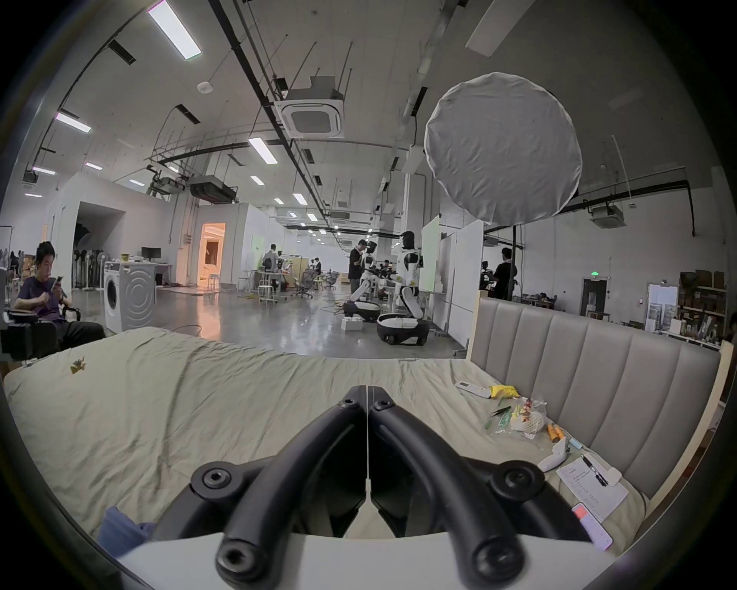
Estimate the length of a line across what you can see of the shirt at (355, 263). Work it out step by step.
Real span ≈ 67.1 cm
Edges: (355, 248), (355, 279)
Span in the image = 279 − 248 = 31 px
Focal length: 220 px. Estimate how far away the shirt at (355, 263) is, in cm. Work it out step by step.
Distance = focal length × real span / span in the image = 220 × 67.1 / 31 = 476.2 cm
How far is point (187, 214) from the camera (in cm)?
533.6
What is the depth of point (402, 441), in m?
0.07
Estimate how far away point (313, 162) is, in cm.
636.5
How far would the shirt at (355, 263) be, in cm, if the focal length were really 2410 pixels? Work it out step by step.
Distance = focal length × real span / span in the image = 2410 × 67.1 / 31 = 5216.5 cm
